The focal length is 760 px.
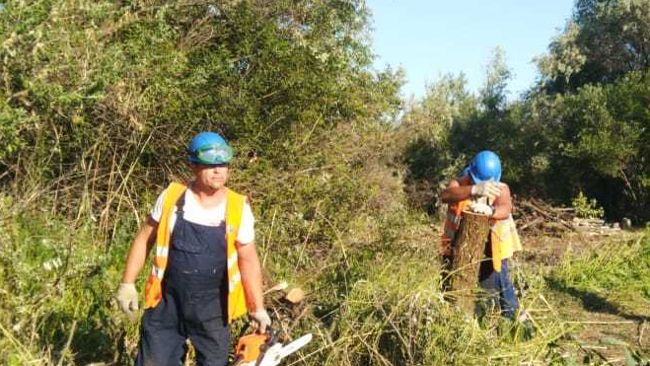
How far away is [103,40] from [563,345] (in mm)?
6182

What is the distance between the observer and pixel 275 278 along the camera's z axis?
21.4 feet

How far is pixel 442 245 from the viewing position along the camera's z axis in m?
5.79

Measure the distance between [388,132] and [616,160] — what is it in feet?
18.5

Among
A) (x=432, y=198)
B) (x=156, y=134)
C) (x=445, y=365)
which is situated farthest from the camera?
(x=432, y=198)

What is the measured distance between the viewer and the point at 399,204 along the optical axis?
9.59 metres

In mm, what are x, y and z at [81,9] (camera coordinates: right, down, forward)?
(-2535, -1824, 8425)

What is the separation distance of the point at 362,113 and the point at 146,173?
3.35 m

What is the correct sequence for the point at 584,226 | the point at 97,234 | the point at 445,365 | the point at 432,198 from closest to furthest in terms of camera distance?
1. the point at 445,365
2. the point at 97,234
3. the point at 584,226
4. the point at 432,198

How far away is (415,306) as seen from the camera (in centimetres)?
449

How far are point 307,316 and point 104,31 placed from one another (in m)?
4.96

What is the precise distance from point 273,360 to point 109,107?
4.84 m

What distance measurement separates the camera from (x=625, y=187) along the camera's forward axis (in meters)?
15.7

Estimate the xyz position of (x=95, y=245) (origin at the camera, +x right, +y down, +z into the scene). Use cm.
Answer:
(-190, 52, 663)

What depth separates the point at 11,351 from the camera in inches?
177

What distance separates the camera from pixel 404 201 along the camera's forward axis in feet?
38.6

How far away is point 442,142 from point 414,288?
14198 mm

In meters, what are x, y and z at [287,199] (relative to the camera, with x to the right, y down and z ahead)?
(-0.39, 0.18, 8.26)

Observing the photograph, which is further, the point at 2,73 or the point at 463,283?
the point at 2,73

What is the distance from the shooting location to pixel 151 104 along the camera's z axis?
27.6 feet

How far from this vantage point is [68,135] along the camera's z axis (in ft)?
26.4

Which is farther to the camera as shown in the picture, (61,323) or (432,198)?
(432,198)

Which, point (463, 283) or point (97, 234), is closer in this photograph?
point (463, 283)
